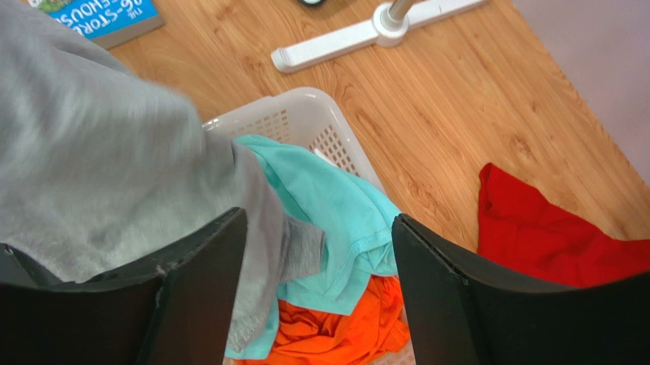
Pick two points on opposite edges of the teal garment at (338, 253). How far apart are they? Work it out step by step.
Real size ≈ 17.5 cm
Edge pixels: (311, 152), (353, 308)
Apparent size = √((353 − 311)² + (308 − 152)²) = 162 px
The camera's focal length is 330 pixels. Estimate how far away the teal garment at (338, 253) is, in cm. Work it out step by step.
Depth = focal length × real size ÷ apparent size = 330 × 17.5 ÷ 162 = 35.6 cm
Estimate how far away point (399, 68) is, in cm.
50.3
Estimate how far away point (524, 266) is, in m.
0.46
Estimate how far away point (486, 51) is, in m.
0.53
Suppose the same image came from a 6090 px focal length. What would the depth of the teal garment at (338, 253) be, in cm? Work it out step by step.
Depth = focal length × real size ÷ apparent size = 6090 × 17.5 ÷ 162 = 657.9 cm
